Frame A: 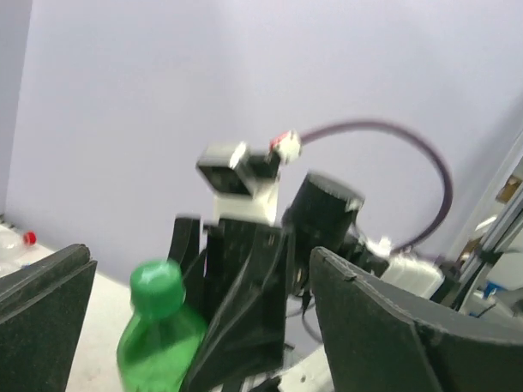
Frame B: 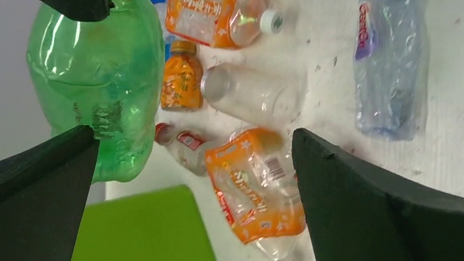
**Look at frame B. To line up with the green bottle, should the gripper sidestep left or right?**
left

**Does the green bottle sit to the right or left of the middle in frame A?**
left

